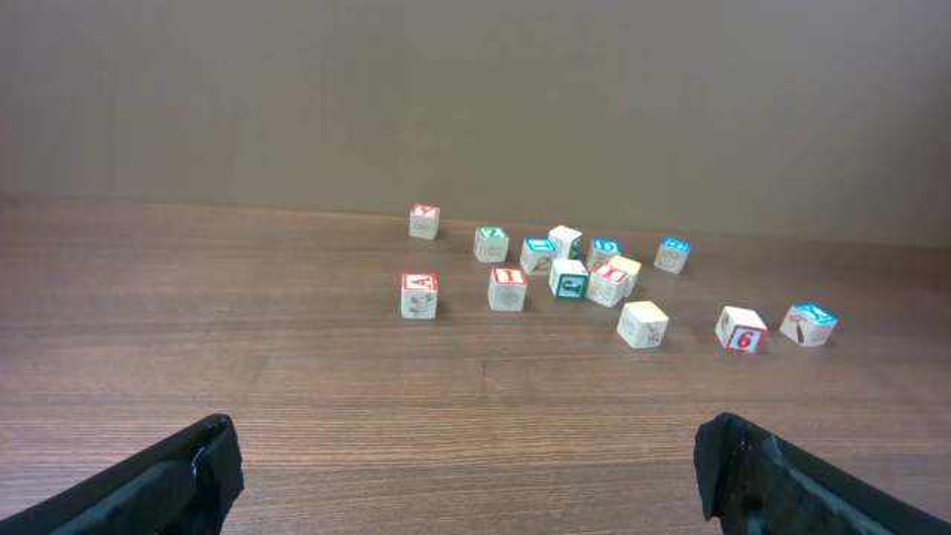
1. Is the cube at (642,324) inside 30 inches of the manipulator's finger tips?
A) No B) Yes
B
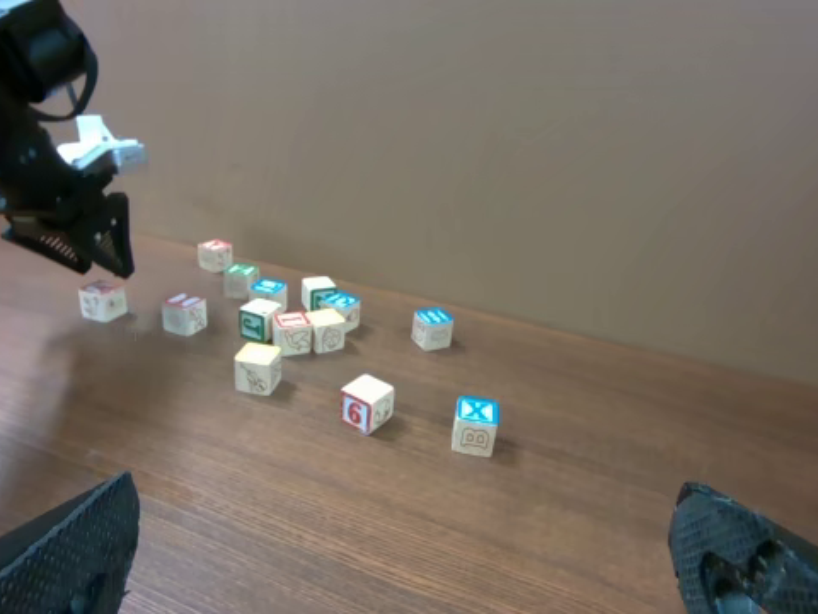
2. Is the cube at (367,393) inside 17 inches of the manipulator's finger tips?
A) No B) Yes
B
